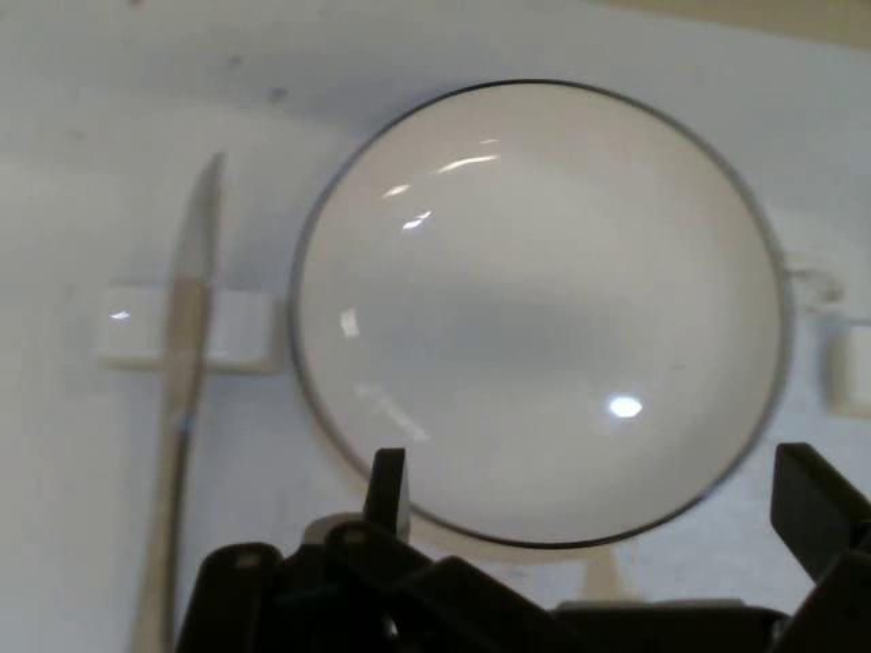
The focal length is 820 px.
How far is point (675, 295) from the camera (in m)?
0.333
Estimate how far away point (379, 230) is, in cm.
33.6
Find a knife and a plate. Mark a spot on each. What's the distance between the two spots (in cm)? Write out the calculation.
Knife: pixel (181, 395), depth ≈ 34.0 cm
Plate: pixel (545, 306), depth ≈ 33.8 cm
Gap across the image ≈ 15.4 cm
Depth gap = 34.0 − 33.8 = 0.2 cm
Straight-line distance = √(gap across the image² + depth gap²) = √(15.4² + 0.2²) = 15.4 cm
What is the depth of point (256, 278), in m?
0.355
